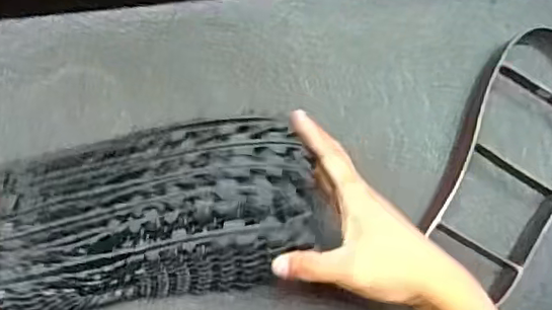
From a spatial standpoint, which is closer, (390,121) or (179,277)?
(179,277)

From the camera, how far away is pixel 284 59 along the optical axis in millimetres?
595

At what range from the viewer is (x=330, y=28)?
2.013ft

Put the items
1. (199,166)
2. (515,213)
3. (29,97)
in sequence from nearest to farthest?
1. (199,166)
2. (29,97)
3. (515,213)

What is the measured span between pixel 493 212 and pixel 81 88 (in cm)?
40.7

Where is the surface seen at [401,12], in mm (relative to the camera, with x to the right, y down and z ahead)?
(122, -140, 630)

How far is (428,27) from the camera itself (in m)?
0.631

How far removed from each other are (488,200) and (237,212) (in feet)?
0.943

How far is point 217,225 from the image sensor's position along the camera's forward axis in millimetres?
433

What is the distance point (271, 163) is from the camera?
1.498ft

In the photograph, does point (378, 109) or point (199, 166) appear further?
point (378, 109)

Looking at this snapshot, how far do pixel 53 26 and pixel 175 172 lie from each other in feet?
0.697

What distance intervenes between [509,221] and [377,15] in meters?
0.235

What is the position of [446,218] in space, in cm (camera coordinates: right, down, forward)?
(16.0, 6.1, 60.3)

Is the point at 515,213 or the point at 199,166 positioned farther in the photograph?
the point at 515,213

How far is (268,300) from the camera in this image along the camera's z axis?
0.534 m

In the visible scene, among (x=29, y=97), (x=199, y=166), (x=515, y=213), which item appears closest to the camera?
(x=199, y=166)

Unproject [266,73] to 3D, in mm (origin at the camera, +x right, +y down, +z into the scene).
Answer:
(-10, -77, 586)

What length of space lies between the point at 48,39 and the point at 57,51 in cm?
1.4

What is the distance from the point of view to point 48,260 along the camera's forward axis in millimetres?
426

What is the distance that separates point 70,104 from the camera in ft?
1.815

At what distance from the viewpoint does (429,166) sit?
603mm

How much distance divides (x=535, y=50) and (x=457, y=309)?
30.8 cm
